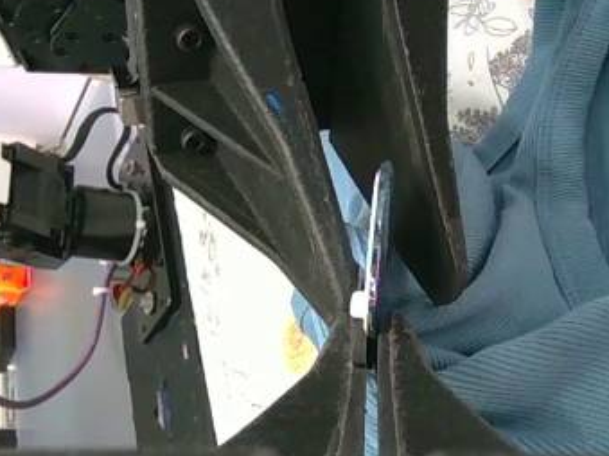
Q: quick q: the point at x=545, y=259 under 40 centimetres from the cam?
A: Yes
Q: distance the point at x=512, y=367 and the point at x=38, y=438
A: 798 millimetres
